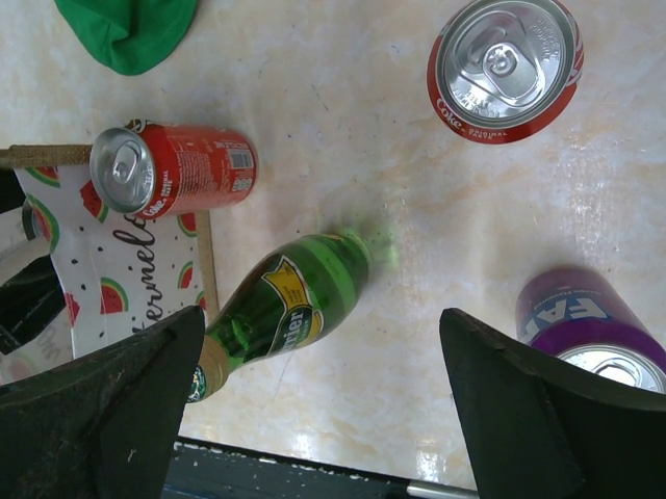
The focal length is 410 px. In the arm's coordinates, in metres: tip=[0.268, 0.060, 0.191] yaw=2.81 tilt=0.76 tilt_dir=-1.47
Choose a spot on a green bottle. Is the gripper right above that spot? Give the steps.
Green bottle: at (304, 288)
Where the gripper would land: (411, 238)
Offset right in the picture ≈ -0.043 m
Offset up in the picture ≈ -0.018 m
Picture right, in the arm's axes = (cos(yaw), sin(yaw)) = (cos(2.81), sin(2.81)) = (-0.946, 0.326)
Picture up, in the arm's axes = (-sin(yaw), cos(yaw)) = (-0.326, -0.946)
Move = offset right × picture right + offset up × picture up = -0.043 × (-0.946, 0.326) + (-0.018) × (-0.326, -0.946) = (0.047, 0.003) m
New position = tip + move = (0.268, 0.060) + (0.047, 0.003) = (0.315, 0.063) m
Length of the move = √(0.047² + 0.003²) = 0.047 m
Lined up (within 0.02 m)? 0.047 ≥ 0.02, so no
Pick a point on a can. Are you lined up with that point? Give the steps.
Can: at (505, 64)
Where the gripper would land: (411, 238)
Offset right in the picture ≈ 0.056 m
Offset up in the picture ≈ 0.093 m
Picture right, in the arm's axes = (cos(yaw), sin(yaw)) = (cos(2.81), sin(2.81)) = (-0.946, 0.326)
Picture up, in the arm's axes = (-sin(yaw), cos(yaw)) = (-0.326, -0.946)
Move = offset right × picture right + offset up × picture up = 0.056 × (-0.946, 0.326) + 0.093 × (-0.326, -0.946) = (-0.083, -0.070) m
New position = tip + move = (0.268, 0.060) + (-0.083, -0.070) = (0.185, -0.010) m
Length of the move = √((-0.083)² + (-0.070)²) = 0.109 m
Lined up (within 0.02 m)? 0.109 ≥ 0.02, so no
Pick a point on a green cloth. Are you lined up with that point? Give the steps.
Green cloth: at (130, 35)
Where the gripper would land: (411, 238)
Offset right in the picture ≈ -0.245 m
Offset up in the picture ≈ 0.163 m
Picture right, in the arm's axes = (cos(yaw), sin(yaw)) = (cos(2.81), sin(2.81)) = (-0.946, 0.326)
Picture up, in the arm's axes = (-sin(yaw), cos(yaw)) = (-0.326, -0.946)
Move = offset right × picture right + offset up × picture up = -0.245 × (-0.946, 0.326) + 0.163 × (-0.326, -0.946) = (0.179, -0.234) m
New position = tip + move = (0.268, 0.060) + (0.179, -0.234) = (0.447, -0.174) m
Length of the move = √(0.179² + (-0.234)²) = 0.295 m
Lined up (within 0.02 m)? 0.295 ≥ 0.02, so no
